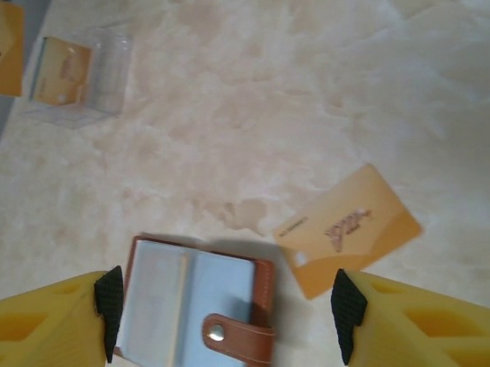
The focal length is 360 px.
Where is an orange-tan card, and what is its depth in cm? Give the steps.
Location: (359, 220)
Edges: (288, 264), (397, 196)
Size in pixels = √((397 − 288)² + (264 − 196)²) = 128 px
Actual size ≈ 8.5 cm
Depth = focal length × actual size ÷ size in pixels = 360 × 8.5 ÷ 128 = 23.9 cm
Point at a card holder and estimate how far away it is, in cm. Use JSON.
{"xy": [199, 304], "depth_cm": 26.2}
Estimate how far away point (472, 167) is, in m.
0.20
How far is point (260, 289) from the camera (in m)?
0.23
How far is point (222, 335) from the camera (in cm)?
22.0
